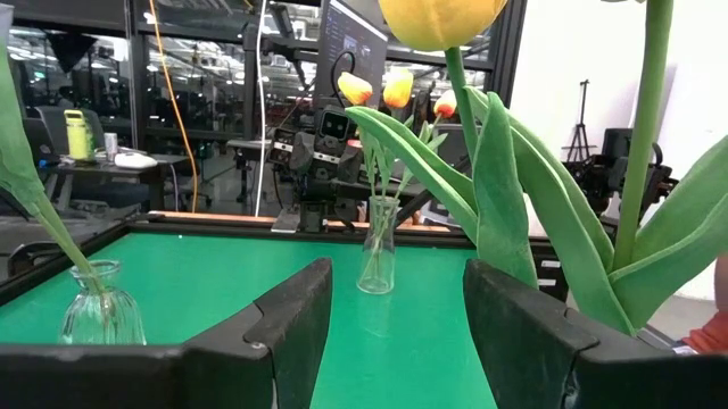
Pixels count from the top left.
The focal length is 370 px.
the surface at (79, 72) distance from lens - 3.15 m.
the surface at (340, 360) z-depth - 0.41 m.
nearer the camera, the surface at (190, 235) or the surface at (596, 49) - The surface at (190, 235).
distance camera to the surface at (47, 286) - 0.50 m.
